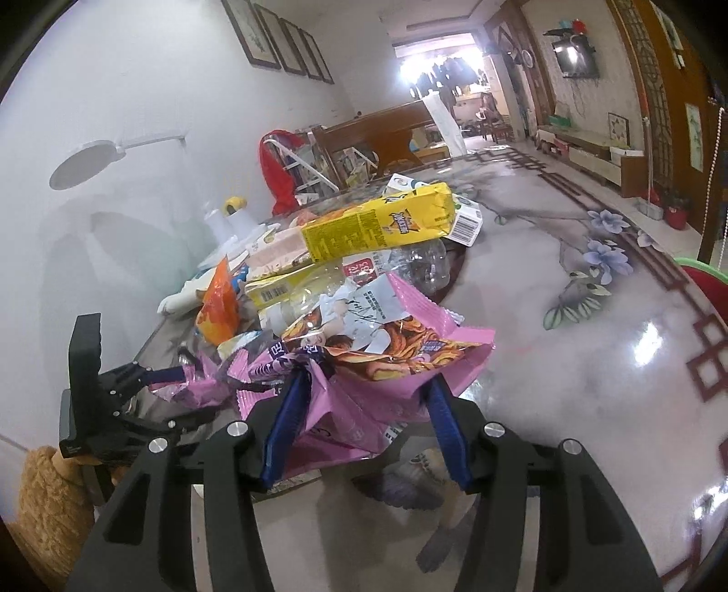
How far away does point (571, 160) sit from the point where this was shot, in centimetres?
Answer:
About 210 cm
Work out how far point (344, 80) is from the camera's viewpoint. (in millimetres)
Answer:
About 2628 mm
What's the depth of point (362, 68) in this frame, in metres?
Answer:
About 2.53 m
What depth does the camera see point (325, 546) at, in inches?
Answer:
About 5 in
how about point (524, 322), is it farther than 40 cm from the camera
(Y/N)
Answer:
N
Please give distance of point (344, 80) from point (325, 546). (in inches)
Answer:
About 152 in
